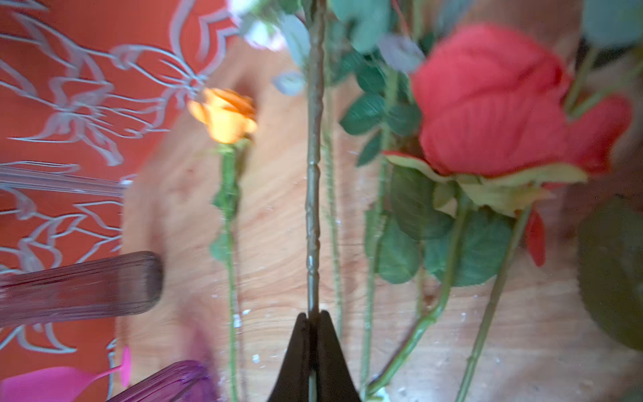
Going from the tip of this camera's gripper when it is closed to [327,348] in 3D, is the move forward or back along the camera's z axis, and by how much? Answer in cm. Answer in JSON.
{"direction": "back", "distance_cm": 2.3}

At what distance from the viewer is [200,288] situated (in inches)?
12.64

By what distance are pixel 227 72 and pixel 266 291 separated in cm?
30.0

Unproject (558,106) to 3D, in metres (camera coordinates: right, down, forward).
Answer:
(0.087, -0.029, 0.080)

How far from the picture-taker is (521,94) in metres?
0.08

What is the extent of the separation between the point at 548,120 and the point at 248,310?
27.0 centimetres

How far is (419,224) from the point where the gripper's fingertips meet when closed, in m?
0.08

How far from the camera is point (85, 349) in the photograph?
56.4 cm

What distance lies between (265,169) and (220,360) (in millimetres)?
222

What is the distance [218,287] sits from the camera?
0.953 feet

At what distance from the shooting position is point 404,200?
0.414 ft

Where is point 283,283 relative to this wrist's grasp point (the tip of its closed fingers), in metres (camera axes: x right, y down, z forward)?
(-0.028, 0.030, 0.123)

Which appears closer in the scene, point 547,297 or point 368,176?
point 547,297

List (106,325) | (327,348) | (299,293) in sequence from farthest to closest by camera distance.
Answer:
(106,325)
(299,293)
(327,348)

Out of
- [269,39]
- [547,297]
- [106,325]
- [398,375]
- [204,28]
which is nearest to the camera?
[547,297]

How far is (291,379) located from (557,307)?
0.12m

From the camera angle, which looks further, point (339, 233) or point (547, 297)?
point (339, 233)

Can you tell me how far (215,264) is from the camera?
30.1 centimetres

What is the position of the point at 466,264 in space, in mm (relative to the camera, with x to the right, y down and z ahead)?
(81, 35, 120)

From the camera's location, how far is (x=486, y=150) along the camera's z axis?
9.5 centimetres

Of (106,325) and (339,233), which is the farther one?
(106,325)

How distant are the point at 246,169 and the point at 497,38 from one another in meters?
0.25

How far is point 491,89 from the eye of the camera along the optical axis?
88 millimetres

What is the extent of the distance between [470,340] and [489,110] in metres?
0.11

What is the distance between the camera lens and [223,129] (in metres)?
0.26

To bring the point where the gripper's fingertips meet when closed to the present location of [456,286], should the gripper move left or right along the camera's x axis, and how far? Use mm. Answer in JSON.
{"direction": "right", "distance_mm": 79}

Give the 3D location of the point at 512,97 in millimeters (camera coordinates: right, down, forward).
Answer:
(75, -34, 85)
